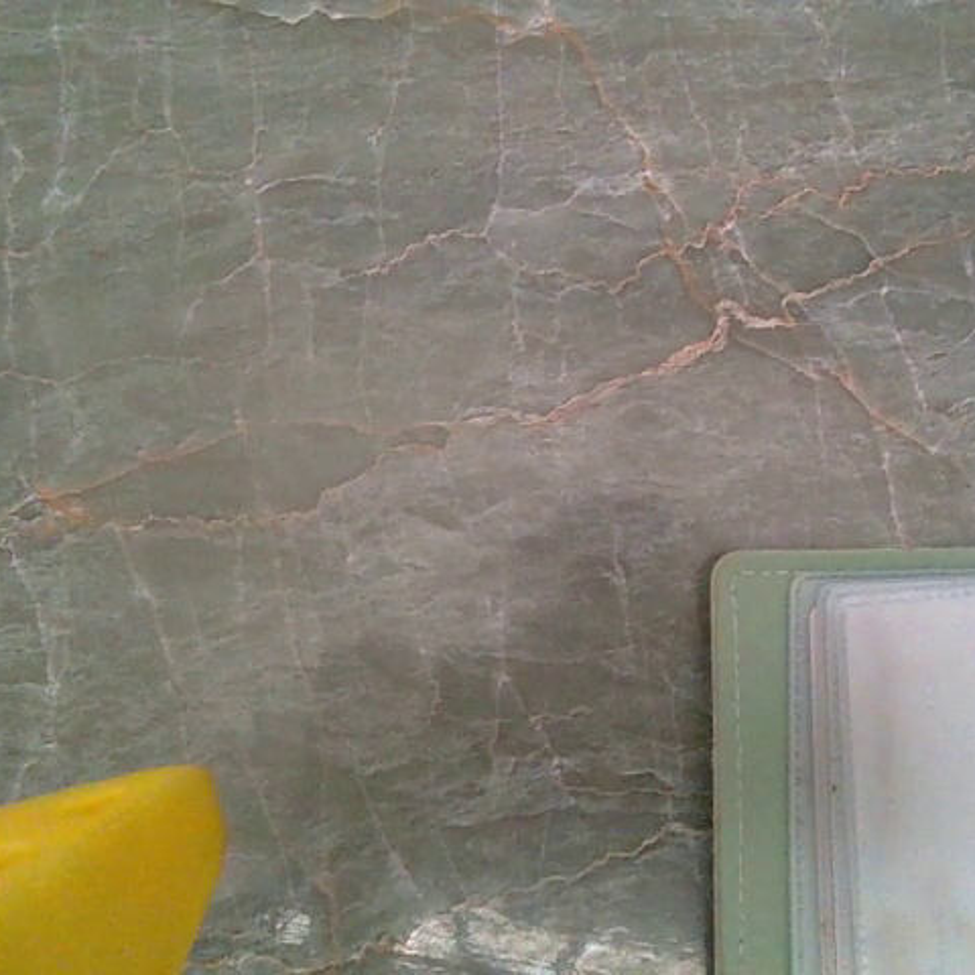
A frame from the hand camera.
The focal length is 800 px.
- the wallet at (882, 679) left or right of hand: Right.
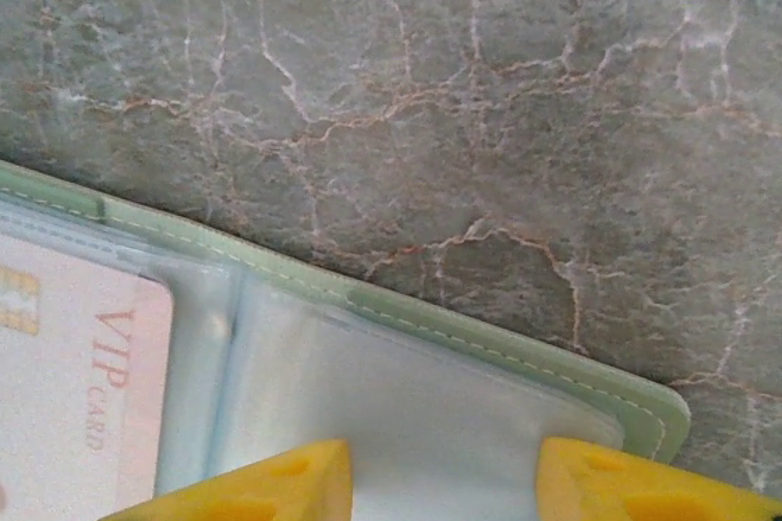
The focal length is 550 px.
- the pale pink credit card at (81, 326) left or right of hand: Left.
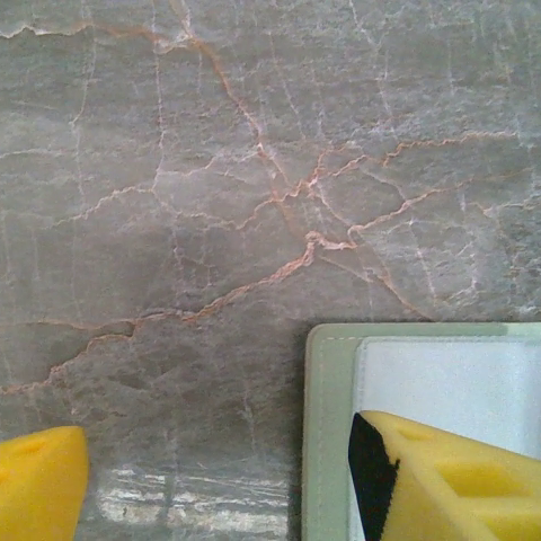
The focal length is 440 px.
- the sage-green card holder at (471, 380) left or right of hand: Right.
